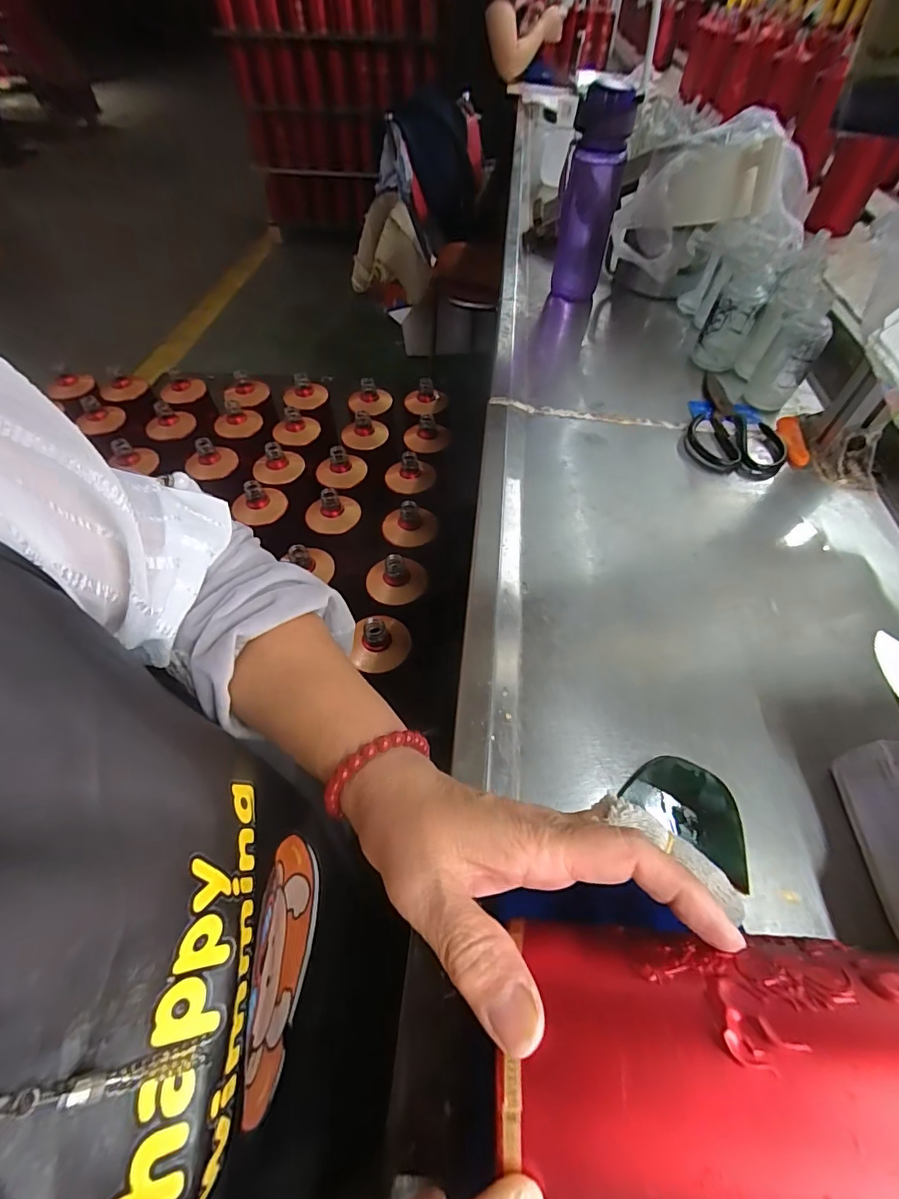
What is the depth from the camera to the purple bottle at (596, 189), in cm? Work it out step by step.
Edge pixels: (613, 79), (565, 301)
Real size across the view ~ 32.2 cm
Size in pixels = sqrt((613 - 565)**2 + (301 - 79)**2) = 227 px
Focal length ~ 480 px
Distance = focal length * real size / size in pixels = 480 * 32.2 / 227 = 68.1 cm
